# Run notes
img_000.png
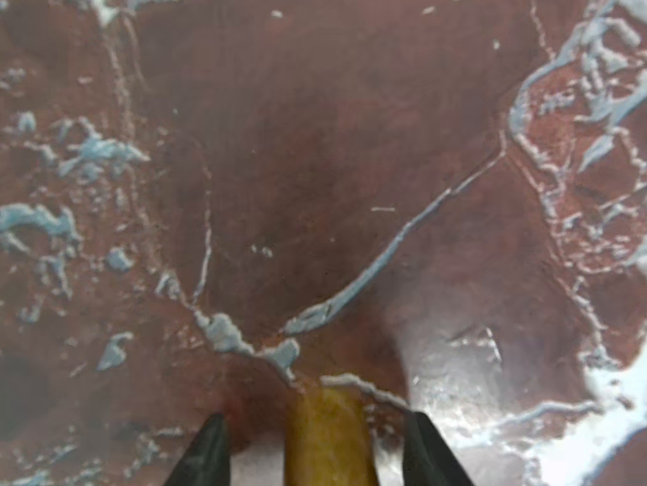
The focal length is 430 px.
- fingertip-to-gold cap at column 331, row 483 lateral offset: 0.3 cm to the right
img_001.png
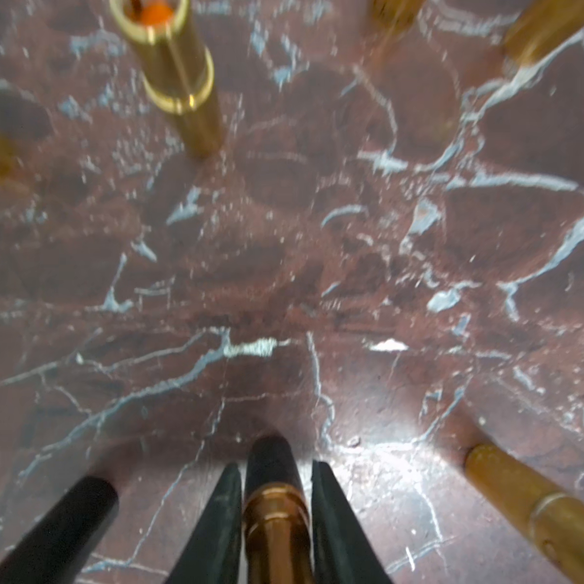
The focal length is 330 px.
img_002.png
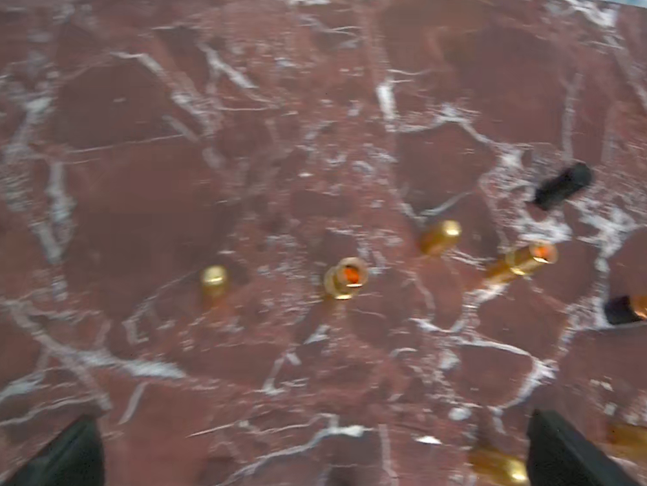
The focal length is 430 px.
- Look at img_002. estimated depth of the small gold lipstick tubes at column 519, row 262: 29.9 cm
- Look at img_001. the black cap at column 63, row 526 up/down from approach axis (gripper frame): 2.0 cm down
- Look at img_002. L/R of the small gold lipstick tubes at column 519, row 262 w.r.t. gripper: right
